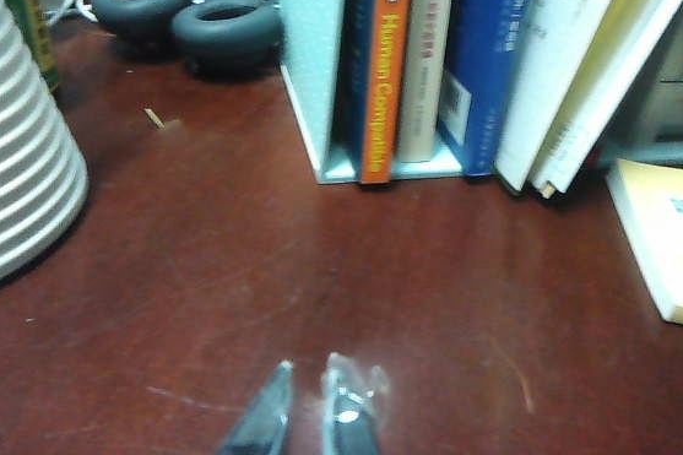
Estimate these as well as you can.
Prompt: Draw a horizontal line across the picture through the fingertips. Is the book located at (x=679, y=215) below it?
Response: no

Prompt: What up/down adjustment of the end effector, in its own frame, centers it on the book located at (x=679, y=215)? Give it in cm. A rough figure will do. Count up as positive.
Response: -11

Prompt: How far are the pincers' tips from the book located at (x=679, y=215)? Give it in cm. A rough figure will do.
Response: 31

